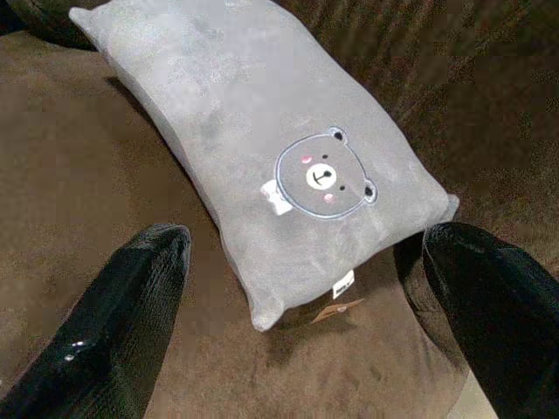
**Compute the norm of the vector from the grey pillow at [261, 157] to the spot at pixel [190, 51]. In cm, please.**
Roughly 14.6 cm.

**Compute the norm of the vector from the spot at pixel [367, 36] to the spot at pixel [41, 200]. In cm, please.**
Roughly 43.5 cm.

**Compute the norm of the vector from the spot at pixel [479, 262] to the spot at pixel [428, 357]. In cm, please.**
Roughly 34.9 cm.

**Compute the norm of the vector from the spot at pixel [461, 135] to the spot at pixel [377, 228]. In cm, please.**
Roughly 19.9 cm.

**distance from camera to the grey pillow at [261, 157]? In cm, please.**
Approximately 27.3 cm.

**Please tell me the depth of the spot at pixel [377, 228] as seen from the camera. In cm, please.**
27.6 cm or so.

